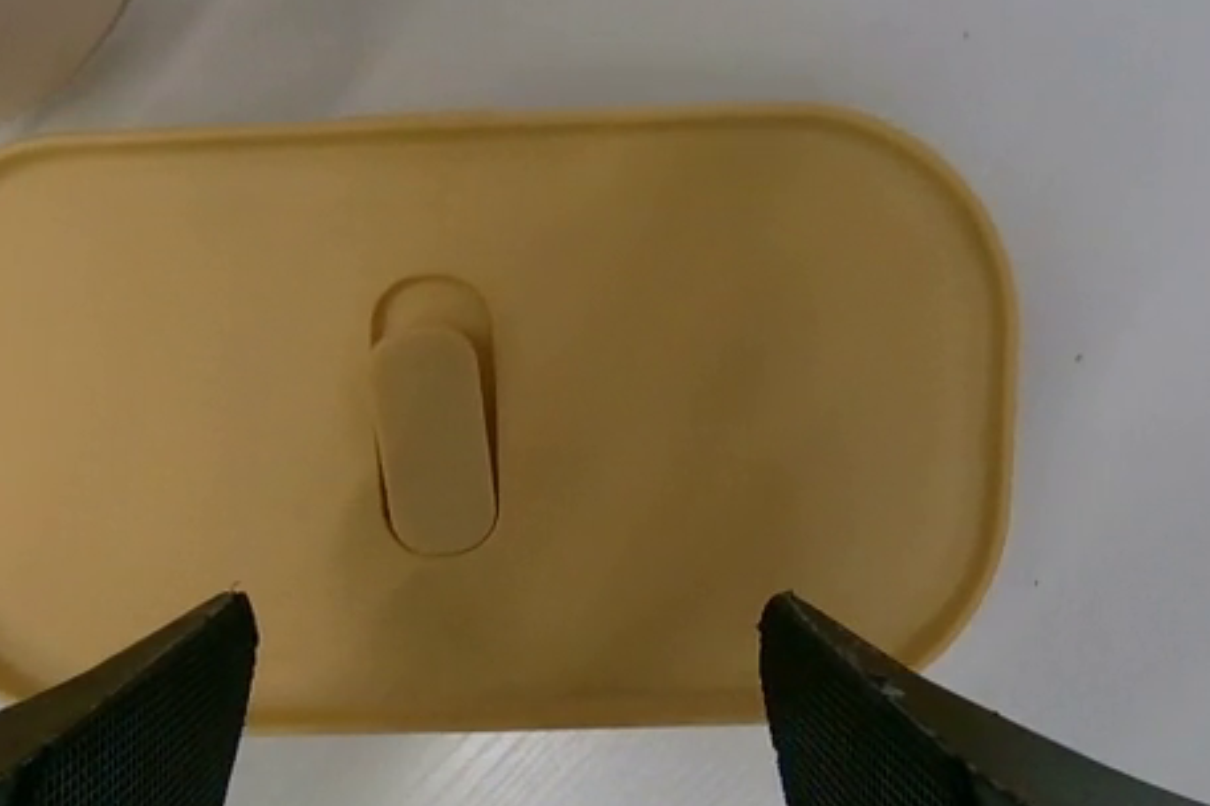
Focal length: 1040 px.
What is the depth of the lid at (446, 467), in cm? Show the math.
Physical size ~ 10.3 cm
Opposite edges: (436, 119), (454, 729)
Apparent size = sqrt((454 - 436)**2 + (729 - 119)**2) = 610 px
Distance = focal length * physical size / apparent size = 1040 * 10.3 / 610 = 17.6 cm
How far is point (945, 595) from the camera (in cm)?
17.5
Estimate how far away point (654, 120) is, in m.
0.163
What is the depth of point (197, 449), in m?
0.174
